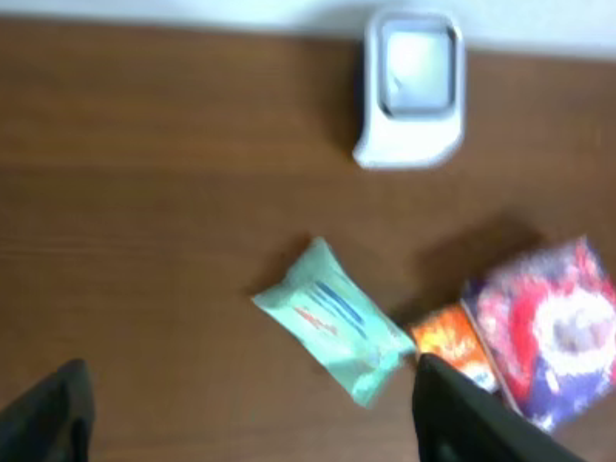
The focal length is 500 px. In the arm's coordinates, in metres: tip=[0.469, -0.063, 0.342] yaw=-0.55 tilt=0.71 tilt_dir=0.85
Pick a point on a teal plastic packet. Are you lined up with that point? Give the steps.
Teal plastic packet: pixel (314, 303)
Where the gripper would land if lowered straight down: (196, 342)
Gap right in the picture ≈ 0.094 m
Gap up in the picture ≈ 0.032 m
Picture right, in the arm's axes = (cos(yaw), sin(yaw)) = (cos(-0.55), sin(-0.55)) = (0.853, -0.523)
Picture up, in the arm's axes = (-sin(yaw), cos(yaw)) = (0.523, 0.853)
Move = gap right × picture right + gap up × picture up = 0.094 × (0.853, -0.523) + 0.032 × (0.523, 0.853) = (0.097, -0.022) m
Target = tip + move = (0.469, -0.063) + (0.097, -0.022) = (0.566, -0.085) m
Distance to move = √(0.097² + (-0.022)²) = 0.099 m
Lined up (within 0.02 m)? 0.099 ≥ 0.02, so no
